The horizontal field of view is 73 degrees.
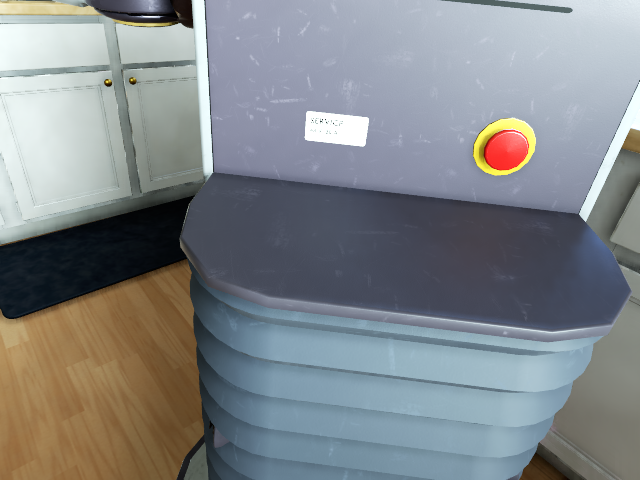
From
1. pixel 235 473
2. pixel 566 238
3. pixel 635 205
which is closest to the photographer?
pixel 566 238

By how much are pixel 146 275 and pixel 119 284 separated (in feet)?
0.343

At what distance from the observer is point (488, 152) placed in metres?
0.340

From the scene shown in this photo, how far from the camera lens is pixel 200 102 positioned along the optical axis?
1.150ft

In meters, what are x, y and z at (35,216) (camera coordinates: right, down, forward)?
(-1.172, -0.097, 1.786)

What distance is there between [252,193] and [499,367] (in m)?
0.220

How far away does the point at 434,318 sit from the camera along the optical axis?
244 mm

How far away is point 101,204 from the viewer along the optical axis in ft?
6.430

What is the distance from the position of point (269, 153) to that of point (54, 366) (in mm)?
1319

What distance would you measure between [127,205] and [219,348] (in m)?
2.006

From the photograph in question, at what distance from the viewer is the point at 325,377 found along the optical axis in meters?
0.296

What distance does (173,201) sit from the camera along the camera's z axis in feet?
7.303

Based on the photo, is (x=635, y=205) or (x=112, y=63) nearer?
(x=635, y=205)

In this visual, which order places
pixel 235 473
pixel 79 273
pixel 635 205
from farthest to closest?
pixel 79 273 → pixel 635 205 → pixel 235 473

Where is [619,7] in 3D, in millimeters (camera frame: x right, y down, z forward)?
(200, -155, 290)

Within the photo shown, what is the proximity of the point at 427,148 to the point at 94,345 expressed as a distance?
4.613 feet

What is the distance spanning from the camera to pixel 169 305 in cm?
160.0

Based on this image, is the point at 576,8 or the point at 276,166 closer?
the point at 576,8

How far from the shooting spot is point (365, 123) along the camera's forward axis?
0.345 meters

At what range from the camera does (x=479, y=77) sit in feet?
1.051

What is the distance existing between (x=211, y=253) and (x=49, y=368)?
1.347 meters

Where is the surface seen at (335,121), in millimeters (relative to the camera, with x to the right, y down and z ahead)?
(12, -95, 347)

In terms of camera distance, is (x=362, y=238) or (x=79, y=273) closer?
(x=362, y=238)
